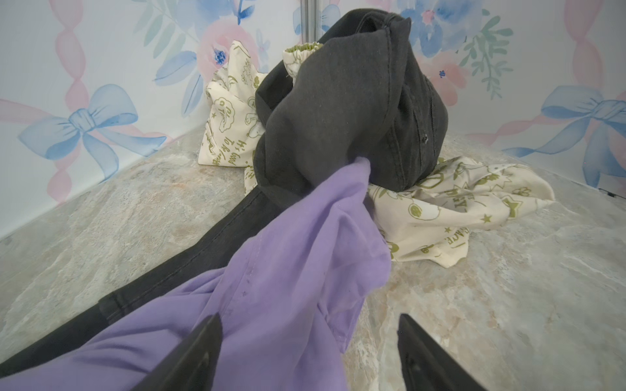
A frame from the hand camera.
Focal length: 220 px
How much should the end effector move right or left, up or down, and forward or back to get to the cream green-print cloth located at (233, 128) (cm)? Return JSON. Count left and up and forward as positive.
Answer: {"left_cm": 10.3, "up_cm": 3.4, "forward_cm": 26.6}
